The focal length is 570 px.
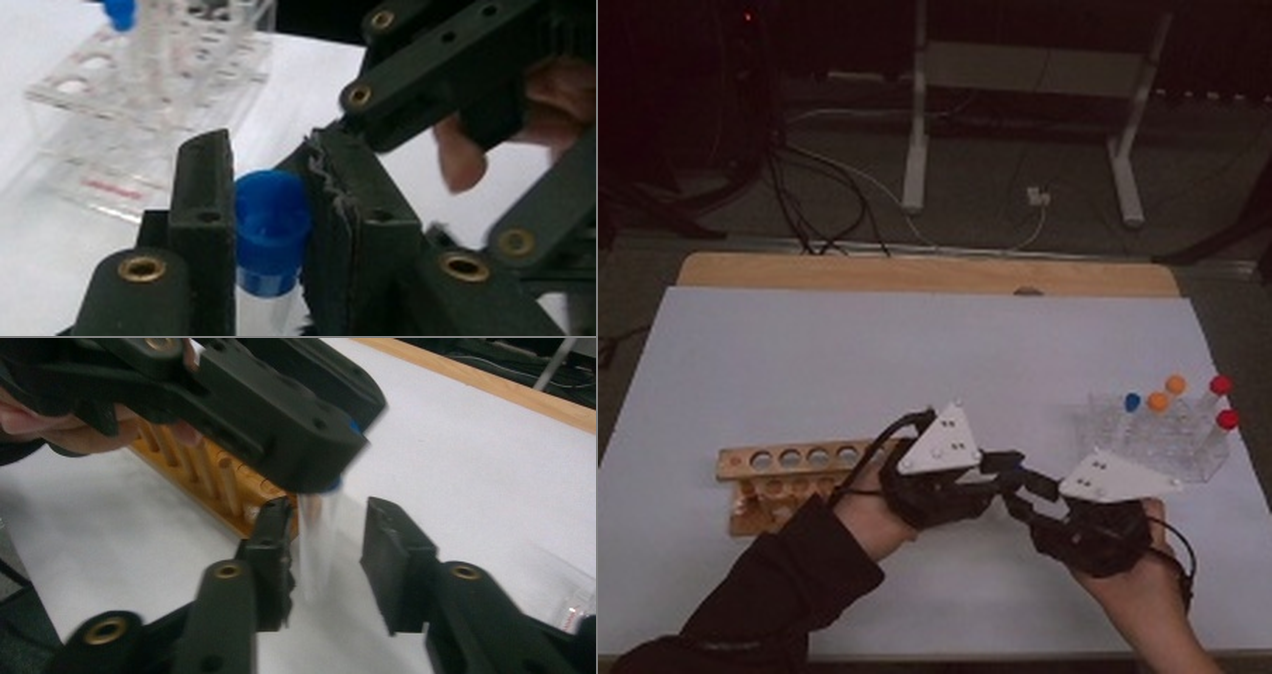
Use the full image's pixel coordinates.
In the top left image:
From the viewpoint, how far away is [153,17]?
29.2 cm

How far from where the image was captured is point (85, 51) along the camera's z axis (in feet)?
0.977

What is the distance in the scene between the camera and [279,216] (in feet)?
0.299

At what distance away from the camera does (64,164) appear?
1.077 ft

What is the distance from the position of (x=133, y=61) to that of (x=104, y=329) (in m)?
0.255

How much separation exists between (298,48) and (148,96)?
19.5cm

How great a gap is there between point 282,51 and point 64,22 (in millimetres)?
183

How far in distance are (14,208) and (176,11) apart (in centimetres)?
15.2

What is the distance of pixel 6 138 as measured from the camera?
1.121 feet

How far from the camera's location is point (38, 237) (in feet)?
0.945

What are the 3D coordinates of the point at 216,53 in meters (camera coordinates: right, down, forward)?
(-0.045, -0.063, 0.310)

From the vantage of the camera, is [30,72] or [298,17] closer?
[30,72]

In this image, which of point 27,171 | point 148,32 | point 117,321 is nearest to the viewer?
point 117,321

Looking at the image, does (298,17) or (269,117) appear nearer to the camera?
(269,117)

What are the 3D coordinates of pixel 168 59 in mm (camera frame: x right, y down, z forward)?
(-70, -59, 303)

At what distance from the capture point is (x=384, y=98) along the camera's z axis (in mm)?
142

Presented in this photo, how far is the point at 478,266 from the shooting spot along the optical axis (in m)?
0.074
